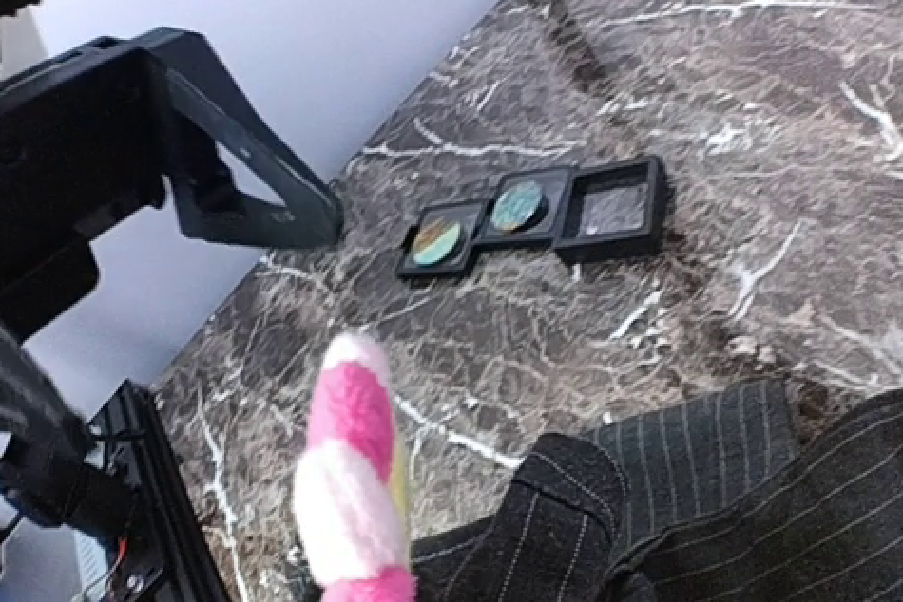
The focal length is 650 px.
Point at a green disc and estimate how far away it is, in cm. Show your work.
Pixel: (438, 238)
Endpoints: (414, 262), (456, 220)
Apparent size = √((456 − 414)² + (262 − 220)²) = 59 px
Physical size ≈ 4.5 cm
Depth = focal length × physical size ÷ apparent size = 650 × 4.5 ÷ 59 = 49.6 cm
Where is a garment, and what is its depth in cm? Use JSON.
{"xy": [670, 566], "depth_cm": 21.1}
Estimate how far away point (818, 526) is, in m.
0.163
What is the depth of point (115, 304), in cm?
68.1
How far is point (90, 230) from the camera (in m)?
0.191
